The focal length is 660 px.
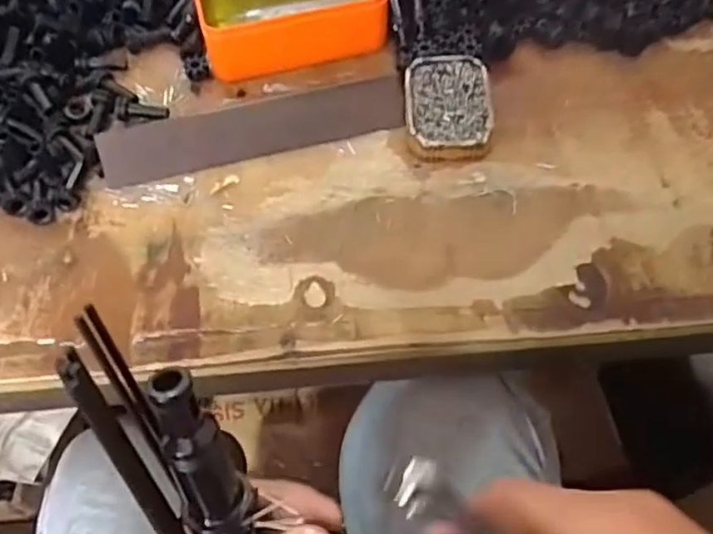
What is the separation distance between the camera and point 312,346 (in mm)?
399

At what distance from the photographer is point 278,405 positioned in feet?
3.629

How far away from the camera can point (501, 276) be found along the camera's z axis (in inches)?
16.47

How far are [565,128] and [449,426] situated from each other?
0.751 ft

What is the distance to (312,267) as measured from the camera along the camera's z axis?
1.400 ft

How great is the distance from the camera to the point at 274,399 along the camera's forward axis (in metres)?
1.115

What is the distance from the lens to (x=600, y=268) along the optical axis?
1.363 ft

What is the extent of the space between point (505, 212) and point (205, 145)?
0.220 m

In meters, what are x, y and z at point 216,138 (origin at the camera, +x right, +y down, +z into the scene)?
(-0.102, -0.094, 0.480)

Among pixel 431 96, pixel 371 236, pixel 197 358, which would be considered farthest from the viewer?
pixel 431 96

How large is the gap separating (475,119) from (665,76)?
15.8cm

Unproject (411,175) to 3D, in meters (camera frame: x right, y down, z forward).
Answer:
(0.038, -0.065, 0.462)

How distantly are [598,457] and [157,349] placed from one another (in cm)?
88.7

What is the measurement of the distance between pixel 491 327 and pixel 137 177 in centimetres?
26.8

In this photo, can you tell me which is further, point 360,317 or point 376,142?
point 376,142

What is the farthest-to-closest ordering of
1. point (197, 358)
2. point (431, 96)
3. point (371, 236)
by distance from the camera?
point (431, 96)
point (371, 236)
point (197, 358)

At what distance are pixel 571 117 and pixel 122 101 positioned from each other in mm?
332

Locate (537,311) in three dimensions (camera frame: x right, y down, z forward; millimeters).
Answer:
(111, 27, 403)

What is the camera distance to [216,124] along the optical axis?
481mm

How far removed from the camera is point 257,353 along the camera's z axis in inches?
15.61

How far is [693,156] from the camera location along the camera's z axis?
0.459 m

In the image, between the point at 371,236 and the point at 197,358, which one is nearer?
the point at 197,358

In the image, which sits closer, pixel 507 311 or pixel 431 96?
pixel 507 311
